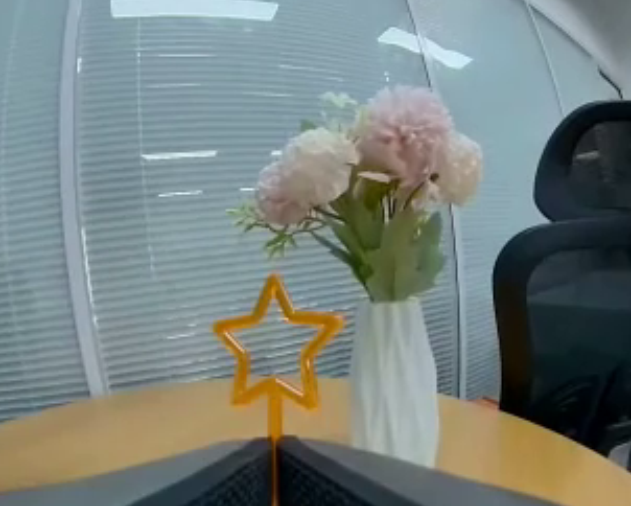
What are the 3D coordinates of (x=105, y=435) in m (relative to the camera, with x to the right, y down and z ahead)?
(-0.342, 0.300, 0.400)

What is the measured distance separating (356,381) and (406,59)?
3.724 feet

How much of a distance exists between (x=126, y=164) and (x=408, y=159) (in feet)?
2.28

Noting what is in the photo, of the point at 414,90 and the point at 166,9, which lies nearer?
the point at 414,90

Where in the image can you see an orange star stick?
[274,408]

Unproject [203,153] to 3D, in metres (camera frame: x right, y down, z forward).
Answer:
(-0.266, -0.245, 0.722)

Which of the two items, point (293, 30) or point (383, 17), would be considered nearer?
point (293, 30)

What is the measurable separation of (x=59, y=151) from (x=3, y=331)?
44.2cm

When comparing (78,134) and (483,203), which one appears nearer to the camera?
(78,134)

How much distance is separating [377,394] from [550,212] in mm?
385

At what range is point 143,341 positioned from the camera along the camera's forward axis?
639mm

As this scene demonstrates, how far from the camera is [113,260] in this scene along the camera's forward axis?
0.62 metres

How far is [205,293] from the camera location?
0.71 m

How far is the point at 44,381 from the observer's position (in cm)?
53.2

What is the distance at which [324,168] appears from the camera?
6.32 inches

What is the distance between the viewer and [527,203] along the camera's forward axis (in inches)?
49.63

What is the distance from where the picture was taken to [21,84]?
0.54 m

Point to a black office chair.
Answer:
[606,270]

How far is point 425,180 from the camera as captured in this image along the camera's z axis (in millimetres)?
178
